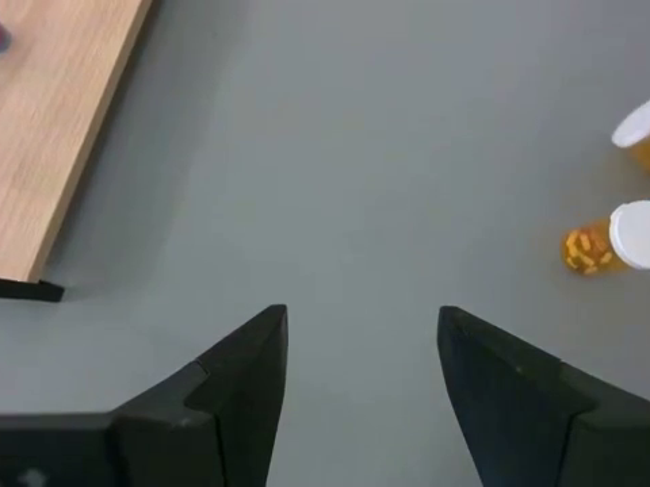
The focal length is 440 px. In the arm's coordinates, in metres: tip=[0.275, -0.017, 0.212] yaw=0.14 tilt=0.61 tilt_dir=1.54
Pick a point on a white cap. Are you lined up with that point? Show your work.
White cap: pixel (643, 225)
Spot straight below the gripper: (306, 350)
Gap right in the picture ≈ 0.217 m
Gap up in the picture ≈ 0.077 m
Picture right, in the arm's axes = (cos(yaw), sin(yaw)) = (cos(0.14), sin(0.14)) = (0.990, 0.140)
Picture up, in the arm's axes = (-sin(yaw), cos(yaw)) = (-0.140, 0.990)
Move = gap right × picture right + gap up × picture up = 0.217 × (0.990, 0.140) + 0.077 × (-0.140, 0.990) = (0.204, 0.107) m
New position = tip + move = (0.275, -0.017) + (0.204, 0.107) = (0.479, 0.090) m
Distance to move = √(0.204² + 0.107²) = 0.230 m
Lined up (within 0.02 m)? 0.230 ≥ 0.02, so no
